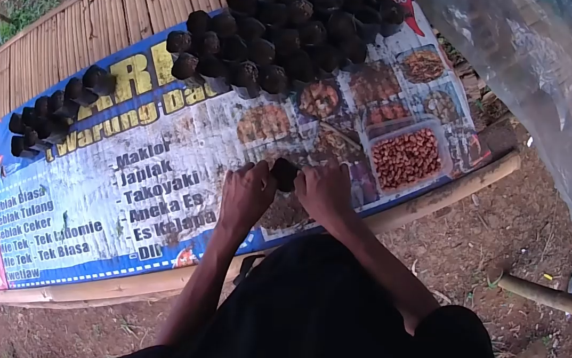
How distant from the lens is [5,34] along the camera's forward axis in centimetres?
185.1

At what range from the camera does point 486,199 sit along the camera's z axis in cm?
142.1

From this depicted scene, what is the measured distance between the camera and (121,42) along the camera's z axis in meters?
0.732

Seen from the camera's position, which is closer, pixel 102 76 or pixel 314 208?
pixel 314 208

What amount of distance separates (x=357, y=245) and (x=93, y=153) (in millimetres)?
653

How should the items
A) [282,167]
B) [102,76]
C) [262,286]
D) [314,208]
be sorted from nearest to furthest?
1. [262,286]
2. [314,208]
3. [282,167]
4. [102,76]

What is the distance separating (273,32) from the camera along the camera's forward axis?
632 mm

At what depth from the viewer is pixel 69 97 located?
664 millimetres

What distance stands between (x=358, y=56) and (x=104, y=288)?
81.3cm

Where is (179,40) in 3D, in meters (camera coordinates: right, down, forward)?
(-0.231, -0.303, 0.647)

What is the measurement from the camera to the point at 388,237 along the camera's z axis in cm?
143.1

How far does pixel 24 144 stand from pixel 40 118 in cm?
9.3

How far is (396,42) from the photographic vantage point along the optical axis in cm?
68.6

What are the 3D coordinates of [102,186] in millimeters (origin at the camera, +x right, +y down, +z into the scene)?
(-444, 29, 713)

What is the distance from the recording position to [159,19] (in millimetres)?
727

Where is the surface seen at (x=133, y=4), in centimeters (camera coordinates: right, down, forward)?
(-41.0, -47.5, 73.4)

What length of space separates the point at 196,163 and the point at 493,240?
1.490 meters

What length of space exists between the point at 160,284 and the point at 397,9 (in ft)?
2.712

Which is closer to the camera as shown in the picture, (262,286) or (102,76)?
(262,286)

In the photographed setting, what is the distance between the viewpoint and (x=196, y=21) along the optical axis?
0.643m

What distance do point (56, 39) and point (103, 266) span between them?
0.705 m

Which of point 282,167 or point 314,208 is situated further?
point 282,167

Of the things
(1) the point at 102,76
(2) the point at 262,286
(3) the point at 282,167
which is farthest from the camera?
(1) the point at 102,76
